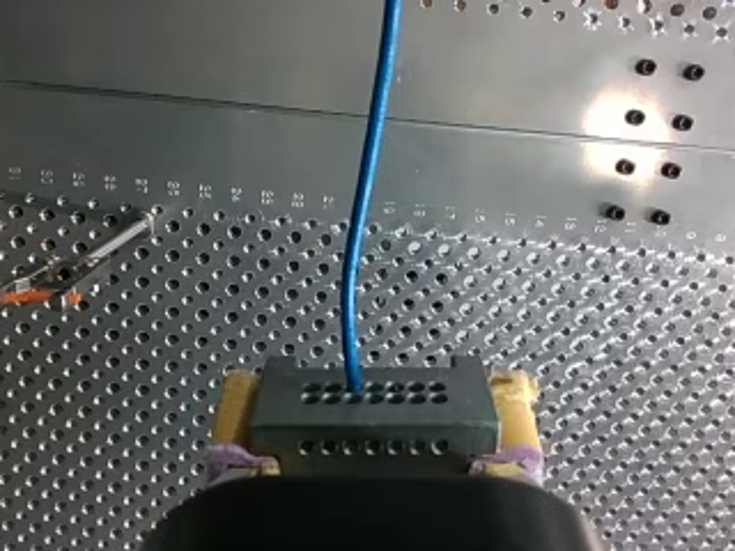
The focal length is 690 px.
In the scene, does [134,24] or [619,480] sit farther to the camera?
[619,480]

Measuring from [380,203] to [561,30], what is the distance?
0.471ft

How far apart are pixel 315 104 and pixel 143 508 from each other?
0.31 meters

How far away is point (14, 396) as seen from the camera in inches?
18.32

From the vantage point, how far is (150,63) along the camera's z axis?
0.41m

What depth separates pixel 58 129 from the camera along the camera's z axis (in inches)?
16.34

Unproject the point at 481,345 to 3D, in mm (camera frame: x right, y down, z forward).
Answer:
(78, 48, 470)

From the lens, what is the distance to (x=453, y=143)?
420 mm

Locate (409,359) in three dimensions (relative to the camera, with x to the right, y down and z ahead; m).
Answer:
(0.029, 0.058, 0.472)

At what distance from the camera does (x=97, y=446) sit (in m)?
0.48

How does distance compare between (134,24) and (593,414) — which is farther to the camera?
(593,414)

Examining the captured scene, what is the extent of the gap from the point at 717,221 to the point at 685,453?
178mm

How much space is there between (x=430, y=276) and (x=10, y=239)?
26.4cm

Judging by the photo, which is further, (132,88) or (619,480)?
(619,480)

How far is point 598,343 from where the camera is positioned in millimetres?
478

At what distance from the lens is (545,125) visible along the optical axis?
41.7 cm

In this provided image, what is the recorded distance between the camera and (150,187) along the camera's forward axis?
1.392ft
